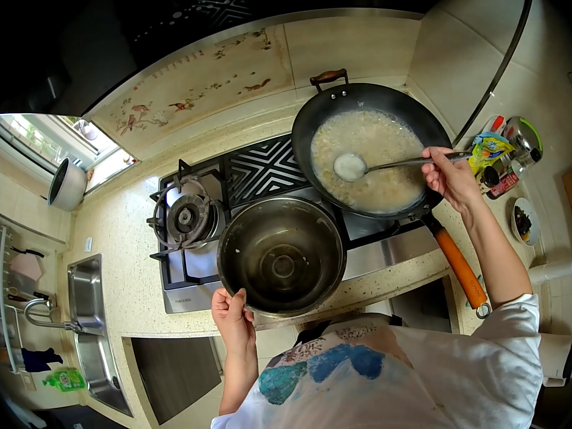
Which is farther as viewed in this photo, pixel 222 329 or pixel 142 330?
pixel 142 330

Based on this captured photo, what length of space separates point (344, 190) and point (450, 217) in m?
0.34

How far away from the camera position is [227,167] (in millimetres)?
619

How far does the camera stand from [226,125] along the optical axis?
63.8 cm

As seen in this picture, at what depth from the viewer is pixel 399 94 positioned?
0.41 m

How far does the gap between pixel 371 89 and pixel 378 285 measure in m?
0.47

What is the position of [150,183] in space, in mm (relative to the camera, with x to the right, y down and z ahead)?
(-490, -116, 684)

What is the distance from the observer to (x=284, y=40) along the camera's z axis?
413 mm

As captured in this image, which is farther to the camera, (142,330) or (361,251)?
(361,251)

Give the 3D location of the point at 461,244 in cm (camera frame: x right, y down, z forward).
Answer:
(47.1, 7.7, 44.8)

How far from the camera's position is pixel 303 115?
1.413 feet

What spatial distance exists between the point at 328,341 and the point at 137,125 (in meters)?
0.74

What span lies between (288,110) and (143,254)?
2.131 ft

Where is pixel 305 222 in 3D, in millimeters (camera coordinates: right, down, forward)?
(45, 18, 494)

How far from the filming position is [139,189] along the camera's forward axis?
0.69 meters

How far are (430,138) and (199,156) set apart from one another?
0.67 m

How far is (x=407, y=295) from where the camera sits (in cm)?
101.5

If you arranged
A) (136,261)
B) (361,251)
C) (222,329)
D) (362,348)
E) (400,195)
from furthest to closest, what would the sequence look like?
(361,251), (136,261), (400,195), (222,329), (362,348)

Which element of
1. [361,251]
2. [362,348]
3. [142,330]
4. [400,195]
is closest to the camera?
[362,348]

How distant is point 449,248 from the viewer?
278 millimetres

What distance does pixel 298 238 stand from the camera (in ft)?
1.62

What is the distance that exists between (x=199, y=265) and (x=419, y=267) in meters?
0.57

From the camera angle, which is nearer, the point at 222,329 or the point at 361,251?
the point at 222,329
